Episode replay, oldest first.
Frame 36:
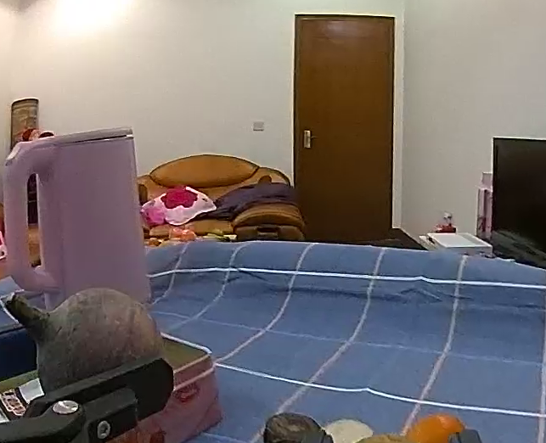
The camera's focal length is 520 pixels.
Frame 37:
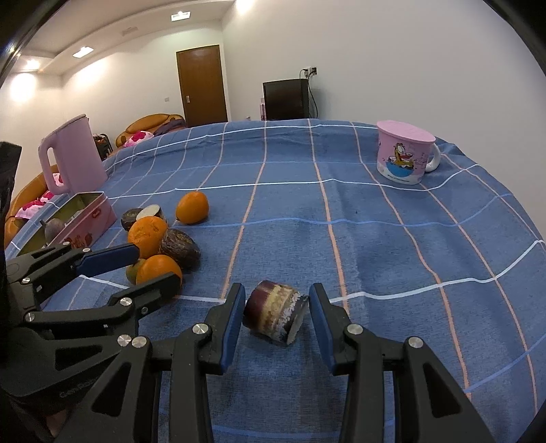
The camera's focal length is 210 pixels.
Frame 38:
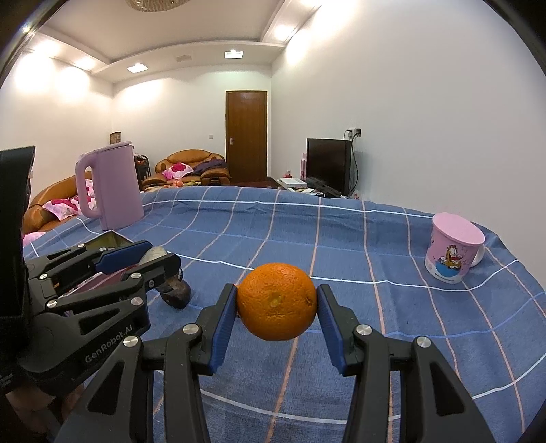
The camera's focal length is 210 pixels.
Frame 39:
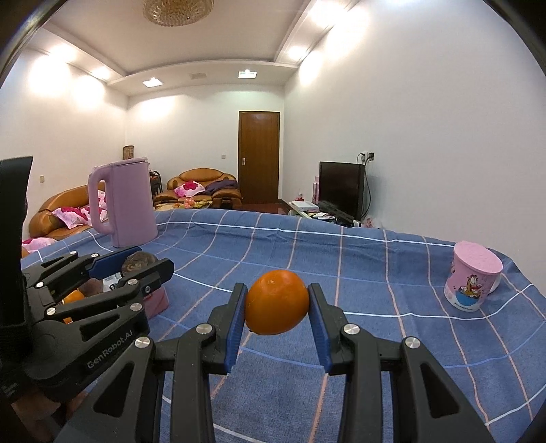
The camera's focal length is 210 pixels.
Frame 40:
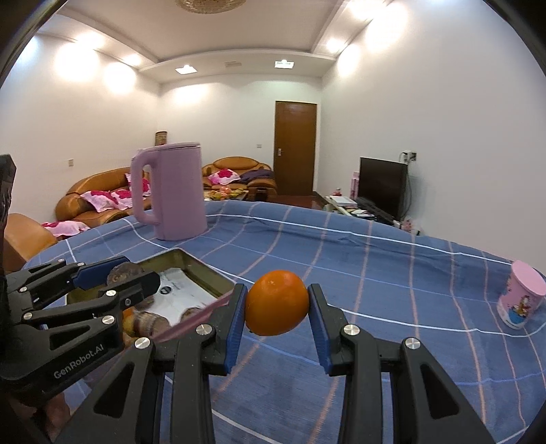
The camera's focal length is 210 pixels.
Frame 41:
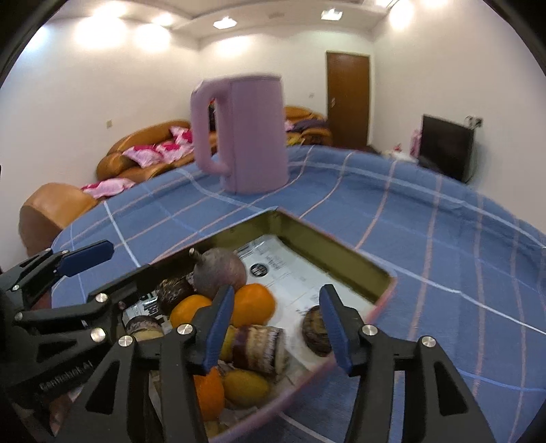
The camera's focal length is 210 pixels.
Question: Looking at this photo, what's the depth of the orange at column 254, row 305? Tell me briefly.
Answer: About 0.15 metres.

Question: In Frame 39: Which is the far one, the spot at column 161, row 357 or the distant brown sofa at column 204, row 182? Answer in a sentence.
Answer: The distant brown sofa at column 204, row 182 is more distant.

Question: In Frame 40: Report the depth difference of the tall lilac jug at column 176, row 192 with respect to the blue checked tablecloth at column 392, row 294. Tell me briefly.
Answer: Roughly 0.13 metres farther from the camera.

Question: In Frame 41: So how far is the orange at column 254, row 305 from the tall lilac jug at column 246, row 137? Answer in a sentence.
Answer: That's roughly 0.27 metres.

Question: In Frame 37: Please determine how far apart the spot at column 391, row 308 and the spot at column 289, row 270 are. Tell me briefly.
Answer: 0.08 metres

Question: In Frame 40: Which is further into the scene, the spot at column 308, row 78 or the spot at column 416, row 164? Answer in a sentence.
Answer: It's the spot at column 308, row 78.

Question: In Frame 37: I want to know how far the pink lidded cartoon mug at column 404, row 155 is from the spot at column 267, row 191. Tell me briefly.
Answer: Straight line: 0.21 metres.

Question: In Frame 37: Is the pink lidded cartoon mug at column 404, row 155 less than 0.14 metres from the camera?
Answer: No.

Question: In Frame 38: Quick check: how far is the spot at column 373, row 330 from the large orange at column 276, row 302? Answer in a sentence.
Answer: It's about 0.05 metres.

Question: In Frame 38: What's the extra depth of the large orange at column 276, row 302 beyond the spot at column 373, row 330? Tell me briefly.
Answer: 0.03 metres farther.

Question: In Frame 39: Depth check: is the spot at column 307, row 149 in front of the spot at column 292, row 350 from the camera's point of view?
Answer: No.

